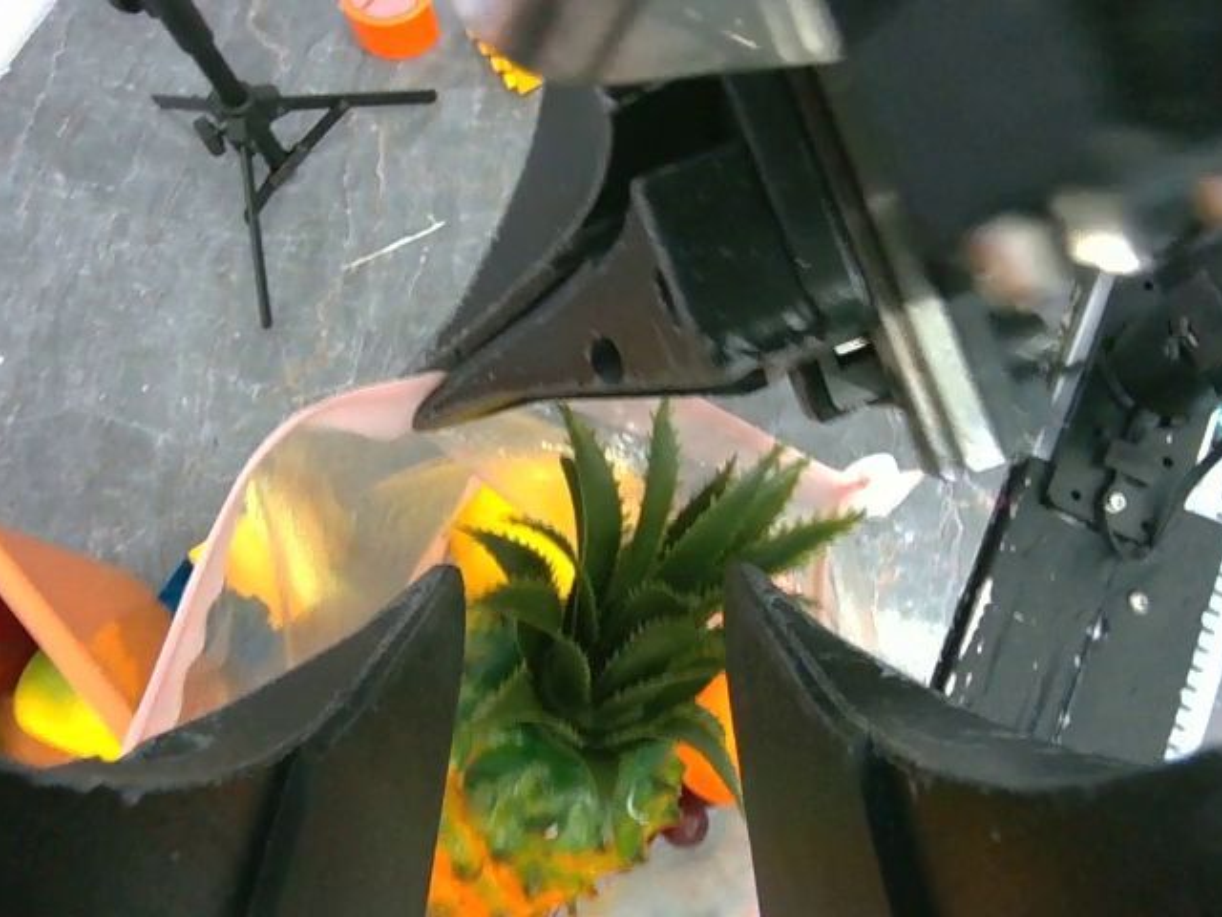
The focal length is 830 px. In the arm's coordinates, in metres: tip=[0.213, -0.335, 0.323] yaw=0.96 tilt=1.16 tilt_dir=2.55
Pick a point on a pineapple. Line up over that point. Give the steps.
Pineapple: pixel (617, 574)
Where the gripper would land: (601, 590)
Error right in the picture ≈ 0.004 m
Error up in the picture ≈ 0.004 m
Picture right, in the arm's axes = (cos(yaw), sin(yaw)) = (cos(0.96), sin(0.96)) = (0.574, 0.819)
Picture up, in the arm's axes = (-sin(yaw), cos(yaw)) = (-0.819, 0.574)
Move = error right × picture right + error up × picture up = 0.004 × (0.574, 0.819) + 0.004 × (-0.819, 0.574) = (-0.001, 0.006) m
Target = tip + move = (0.213, -0.335) + (-0.001, 0.006) = (0.212, -0.329) m
Length of the move = √((-0.001)² + 0.006²) = 0.006 m
Already lined up (within 0.02 m)? 0.006 < 0.02, so yes
